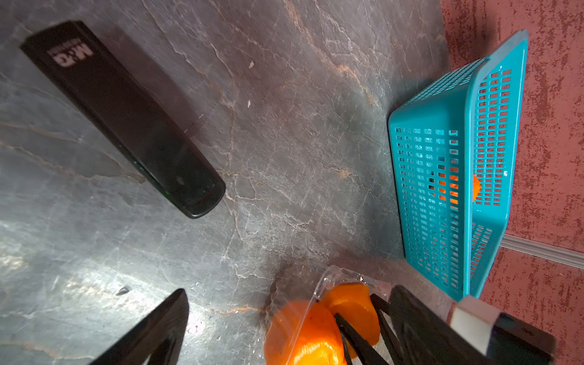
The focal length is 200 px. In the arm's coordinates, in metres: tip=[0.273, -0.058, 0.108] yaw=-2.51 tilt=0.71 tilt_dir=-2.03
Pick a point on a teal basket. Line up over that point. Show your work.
Teal basket: pixel (455, 127)
Going straight down, the gripper lands at: (218, 229)
Gap right in the picture ≈ 0.224 m
Gap up in the picture ≈ 0.080 m
Picture right, in the arm's axes = (cos(yaw), sin(yaw)) = (cos(-2.51), sin(-2.51)) = (-0.807, -0.590)
Picture up, in the arm's axes = (-sin(yaw), cos(yaw)) = (0.590, -0.807)
Move = gap right * picture right + gap up * picture up = 0.224 * (-0.807, -0.590) + 0.080 * (0.590, -0.807) = (-0.134, -0.197) m
Target = tip + move = (0.273, -0.058) + (-0.134, -0.197) = (0.139, -0.255) m
Distance to move = sqrt((-0.134)^2 + (-0.197)^2) = 0.238 m
Already lined up (within 0.02 m)? 0.238 >= 0.02, so no
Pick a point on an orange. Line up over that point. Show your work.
Orange: pixel (347, 300)
Going straight down, the gripper lands at: (218, 229)
Gap right in the picture ≈ 0.115 m
Gap up in the picture ≈ -0.089 m
Picture right, in the arm's axes = (cos(yaw), sin(yaw)) = (cos(-2.51), sin(-2.51)) = (-0.807, -0.590)
Picture up, in the arm's axes = (-sin(yaw), cos(yaw)) = (0.590, -0.807)
Move = gap right * picture right + gap up * picture up = 0.115 * (-0.807, -0.590) + (-0.089) * (0.590, -0.807) = (-0.145, 0.004) m
Target = tip + move = (0.273, -0.058) + (-0.145, 0.004) = (0.128, -0.054) m
Distance to move = sqrt((-0.145)^2 + 0.004^2) = 0.145 m
Already lined up (within 0.02 m)? 0.145 >= 0.02, so no
